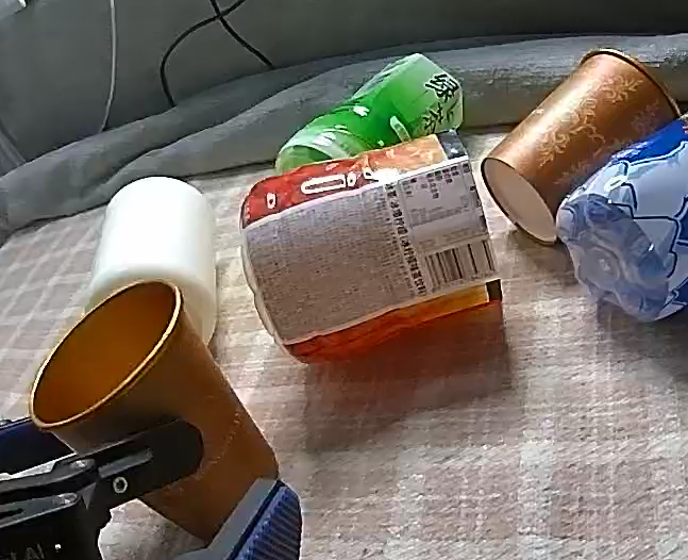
Depth to pixel <7, 247>, please. Report lengths in millimeters. Just the number.
613
Is the distance from the camera to pixel <82, 166> greater than the distance to pixel <618, 15>?
Yes
Pixel <618, 15> and pixel <279, 492>: distance? Report lengths in millimeters. Just the number.
400
Given pixel <279, 492> and pixel <615, 147>, return the one farther from the camera.
pixel <615, 147>
Distance of pixel <262, 199> from camera < 400 millimeters?
Yes
Length of the straight line joining pixel <262, 199> and pixel <7, 247>? Report lengths in millimeters. Just the number.
467
Depth reading at pixel <607, 435>? Report lengths in millimeters. Just the number.
216
